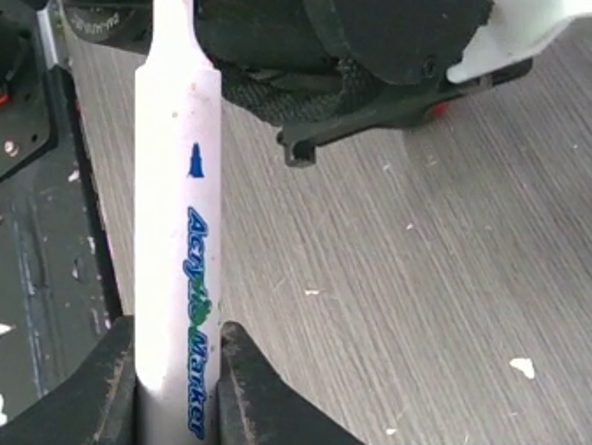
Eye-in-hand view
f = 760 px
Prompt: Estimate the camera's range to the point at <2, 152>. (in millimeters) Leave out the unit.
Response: 534

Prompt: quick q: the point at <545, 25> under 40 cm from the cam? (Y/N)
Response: Y.

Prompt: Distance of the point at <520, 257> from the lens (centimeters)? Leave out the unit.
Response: 34.0

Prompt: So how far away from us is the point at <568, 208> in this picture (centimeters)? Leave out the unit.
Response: 33.7

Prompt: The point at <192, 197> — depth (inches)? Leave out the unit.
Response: 4.3

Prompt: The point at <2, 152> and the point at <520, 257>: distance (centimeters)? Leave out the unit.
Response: 37.1

